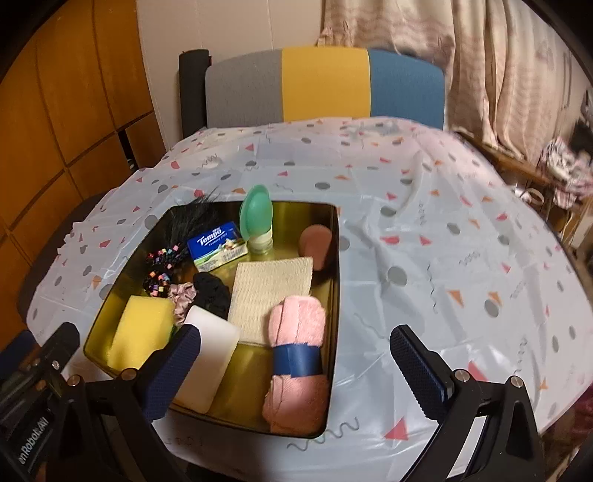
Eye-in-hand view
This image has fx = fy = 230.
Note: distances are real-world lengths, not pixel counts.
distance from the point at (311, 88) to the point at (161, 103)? 98.9 cm
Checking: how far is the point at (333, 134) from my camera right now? 70.9 cm
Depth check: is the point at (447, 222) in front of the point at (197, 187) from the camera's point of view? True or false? True
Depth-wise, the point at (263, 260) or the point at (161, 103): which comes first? The point at (263, 260)
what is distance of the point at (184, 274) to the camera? 29.6 cm
